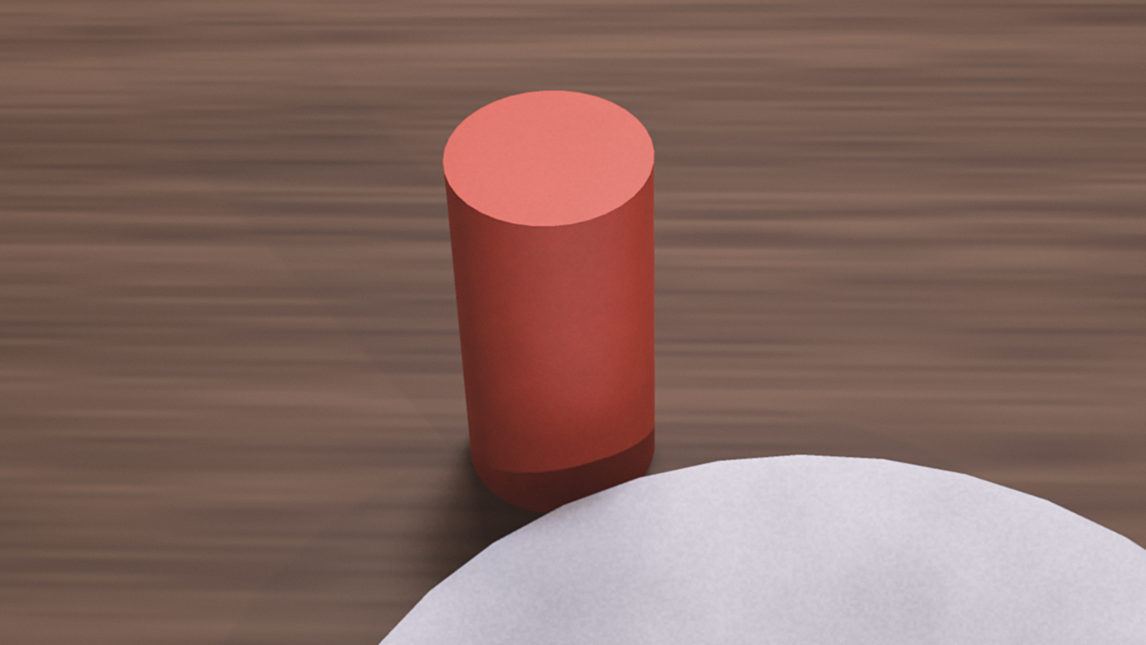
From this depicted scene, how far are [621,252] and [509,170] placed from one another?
21 millimetres

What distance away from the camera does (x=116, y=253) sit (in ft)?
1.324

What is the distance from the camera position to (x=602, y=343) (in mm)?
328

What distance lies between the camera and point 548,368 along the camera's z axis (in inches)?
12.95

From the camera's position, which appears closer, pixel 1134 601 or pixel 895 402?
pixel 1134 601

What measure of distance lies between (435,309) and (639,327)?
68 millimetres

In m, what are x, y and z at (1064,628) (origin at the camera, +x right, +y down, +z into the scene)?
(0.075, 0.046, 0.318)

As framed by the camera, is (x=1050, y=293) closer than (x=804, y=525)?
No

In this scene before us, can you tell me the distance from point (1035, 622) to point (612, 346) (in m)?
0.077

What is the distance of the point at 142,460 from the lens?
365 mm

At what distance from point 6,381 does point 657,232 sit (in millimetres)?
125

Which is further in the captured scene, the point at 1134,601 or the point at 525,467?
the point at 525,467

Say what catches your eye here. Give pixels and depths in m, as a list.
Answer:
- cylinder (554, 294): 0.317 m

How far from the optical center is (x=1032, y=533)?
0.326 metres

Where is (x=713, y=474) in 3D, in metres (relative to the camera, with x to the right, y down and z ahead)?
(0.022, 0.024, 0.335)

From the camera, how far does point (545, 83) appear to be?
0.438 metres

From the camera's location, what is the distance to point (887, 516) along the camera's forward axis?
0.331 metres

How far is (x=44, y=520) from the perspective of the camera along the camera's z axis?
0.356 metres
